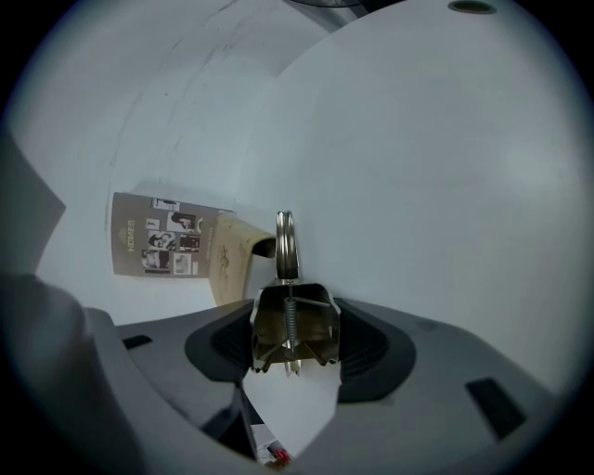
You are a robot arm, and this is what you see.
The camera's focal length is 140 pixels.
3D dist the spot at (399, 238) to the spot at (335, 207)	6.1 cm.
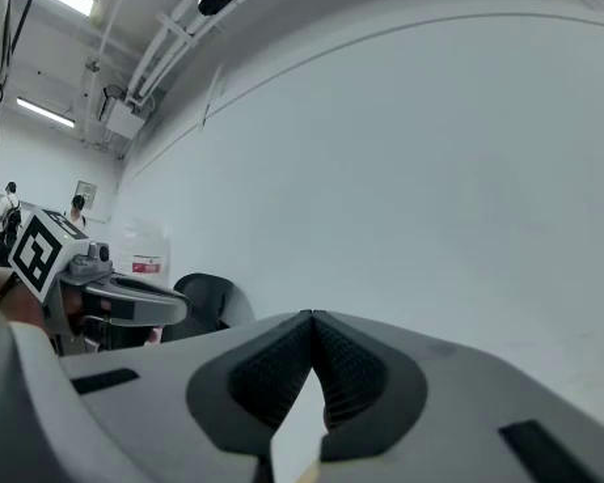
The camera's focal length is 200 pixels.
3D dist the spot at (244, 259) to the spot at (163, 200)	113.2 cm.
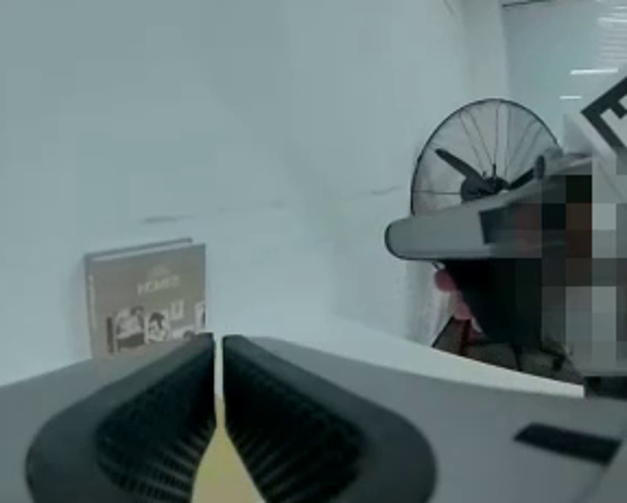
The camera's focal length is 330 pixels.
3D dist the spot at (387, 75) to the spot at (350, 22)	26.6 cm.
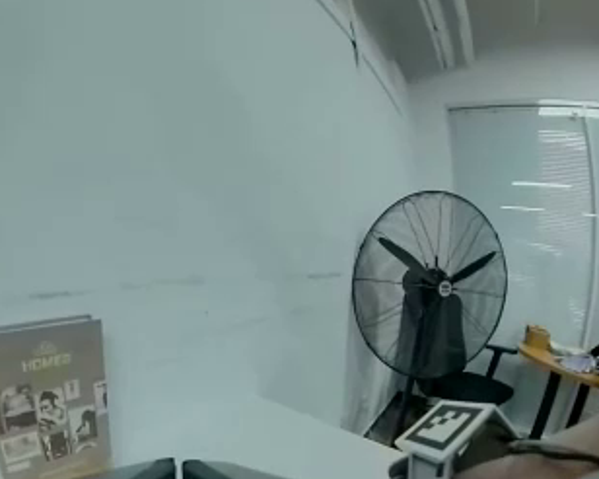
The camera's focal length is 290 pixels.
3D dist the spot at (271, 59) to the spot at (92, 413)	91.2 cm.
